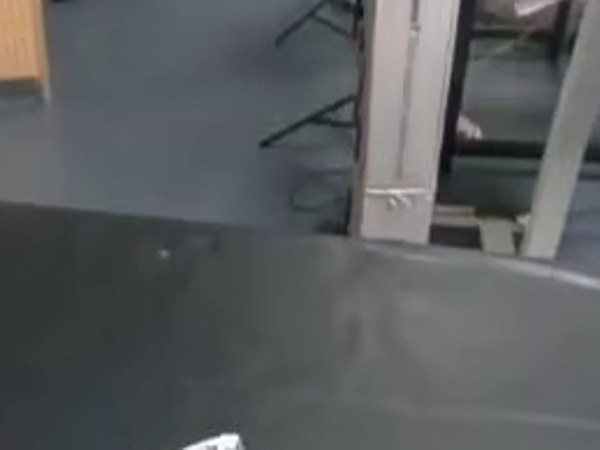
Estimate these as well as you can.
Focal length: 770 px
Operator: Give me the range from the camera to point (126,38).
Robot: About 3.31 metres
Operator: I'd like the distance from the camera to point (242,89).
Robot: About 2.85 metres
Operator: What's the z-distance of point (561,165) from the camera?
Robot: About 1.43 metres
